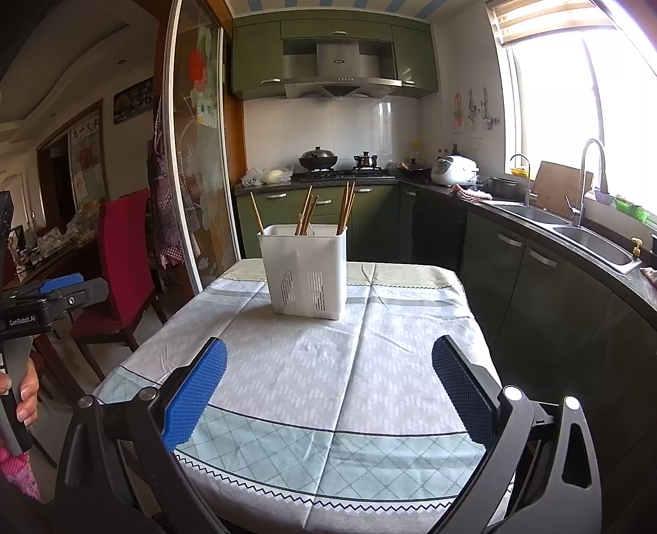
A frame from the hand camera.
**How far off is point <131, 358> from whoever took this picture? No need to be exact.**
Roughly 13 inches from the viewpoint.

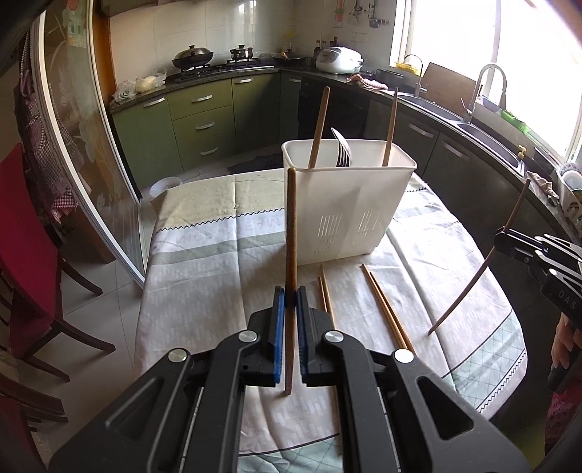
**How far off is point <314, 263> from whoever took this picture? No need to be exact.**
Roughly 12 inches from the viewpoint.

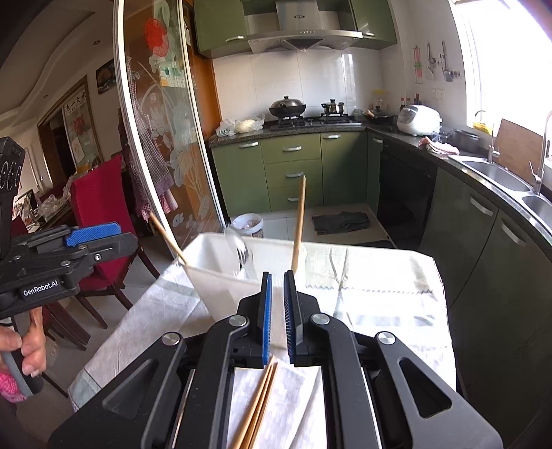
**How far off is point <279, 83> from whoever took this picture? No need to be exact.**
Roughly 67 inches from the viewpoint.

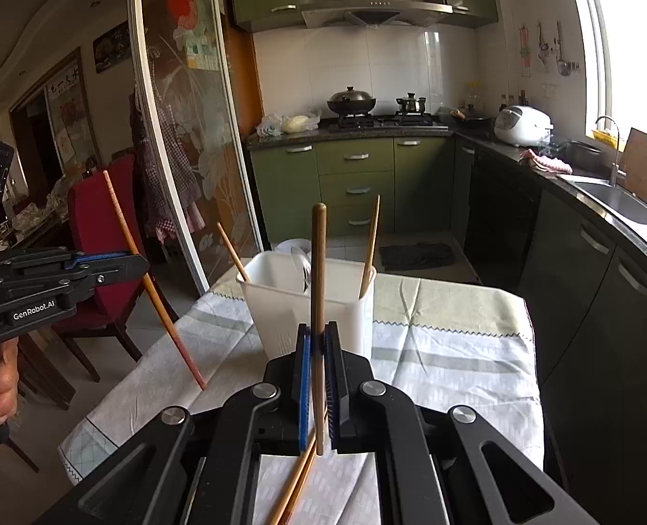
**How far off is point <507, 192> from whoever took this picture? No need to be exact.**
Roughly 41 inches from the viewpoint.

